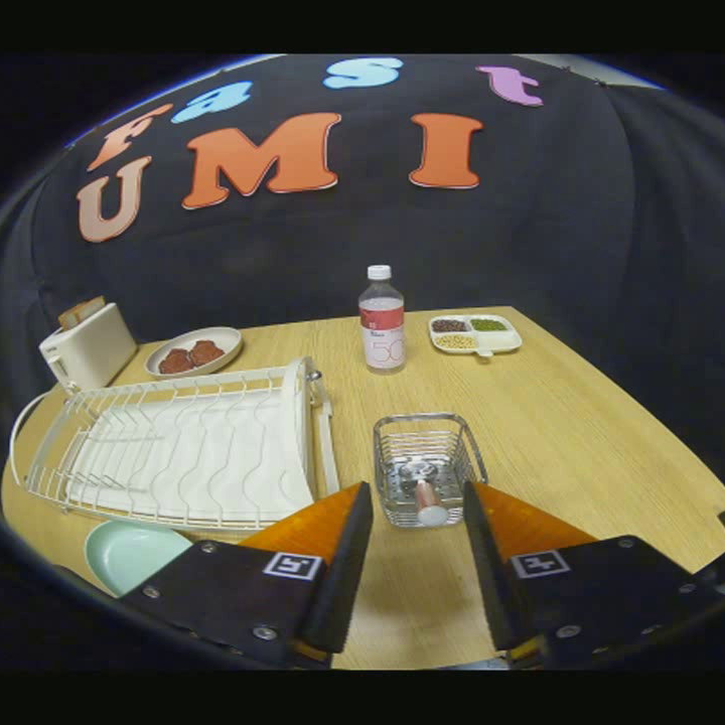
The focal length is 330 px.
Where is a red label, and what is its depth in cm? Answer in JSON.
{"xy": [379, 318], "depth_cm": 42.3}
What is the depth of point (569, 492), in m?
0.304
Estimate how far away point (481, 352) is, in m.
0.503
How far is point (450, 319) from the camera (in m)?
0.629
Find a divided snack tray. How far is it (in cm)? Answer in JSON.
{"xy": [494, 340], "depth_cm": 54.6}
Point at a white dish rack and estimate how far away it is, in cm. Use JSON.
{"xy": [181, 454], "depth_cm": 33.6}
